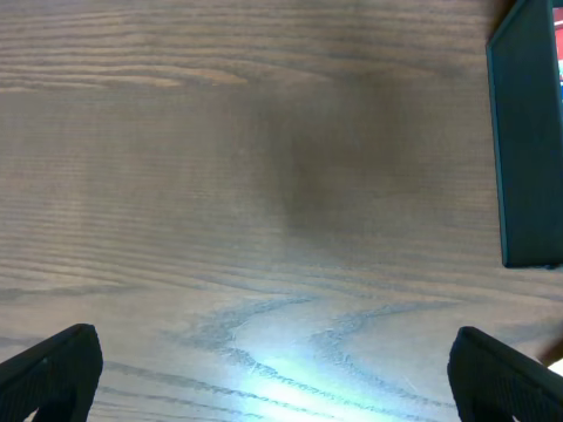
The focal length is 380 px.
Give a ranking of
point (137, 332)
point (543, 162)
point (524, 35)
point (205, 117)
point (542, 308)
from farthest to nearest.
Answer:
point (205, 117), point (137, 332), point (542, 308), point (524, 35), point (543, 162)

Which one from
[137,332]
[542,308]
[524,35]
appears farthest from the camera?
[137,332]

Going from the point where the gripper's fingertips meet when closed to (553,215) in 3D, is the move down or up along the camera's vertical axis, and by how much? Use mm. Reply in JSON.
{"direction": "up", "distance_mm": 31}

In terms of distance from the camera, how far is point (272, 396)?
0.29 meters

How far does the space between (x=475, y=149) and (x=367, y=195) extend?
0.09 m

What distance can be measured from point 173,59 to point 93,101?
8.4cm

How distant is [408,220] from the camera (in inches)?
11.75

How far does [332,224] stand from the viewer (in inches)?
11.99

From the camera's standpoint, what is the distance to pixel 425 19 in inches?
12.74

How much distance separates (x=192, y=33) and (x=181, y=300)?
24.0cm

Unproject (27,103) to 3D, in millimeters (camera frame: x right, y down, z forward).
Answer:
(-244, -103, 356)

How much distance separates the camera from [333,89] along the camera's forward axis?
1.059 ft

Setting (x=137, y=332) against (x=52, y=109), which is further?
(x=52, y=109)

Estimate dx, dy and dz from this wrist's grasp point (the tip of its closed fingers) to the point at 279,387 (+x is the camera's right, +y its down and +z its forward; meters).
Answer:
(0.002, 0.101, 0.194)

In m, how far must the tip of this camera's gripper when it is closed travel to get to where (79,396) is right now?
0.04

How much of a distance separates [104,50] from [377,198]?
286 mm

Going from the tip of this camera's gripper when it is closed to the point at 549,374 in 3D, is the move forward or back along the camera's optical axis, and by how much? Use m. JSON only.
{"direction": "back", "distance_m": 0.027}

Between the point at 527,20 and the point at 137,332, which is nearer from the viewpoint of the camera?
the point at 527,20

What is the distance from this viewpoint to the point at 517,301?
0.919 ft

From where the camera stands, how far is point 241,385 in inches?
11.53

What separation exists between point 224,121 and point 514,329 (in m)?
0.28

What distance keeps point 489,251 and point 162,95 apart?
0.986 ft

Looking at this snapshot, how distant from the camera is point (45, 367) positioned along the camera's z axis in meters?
0.07

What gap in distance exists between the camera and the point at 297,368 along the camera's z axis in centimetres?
29.0

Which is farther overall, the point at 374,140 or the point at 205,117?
the point at 205,117

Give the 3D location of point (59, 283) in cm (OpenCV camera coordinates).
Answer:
(-19.3, 6.3, 32.4)

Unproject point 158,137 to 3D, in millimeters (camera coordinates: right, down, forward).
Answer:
(-109, -65, 334)
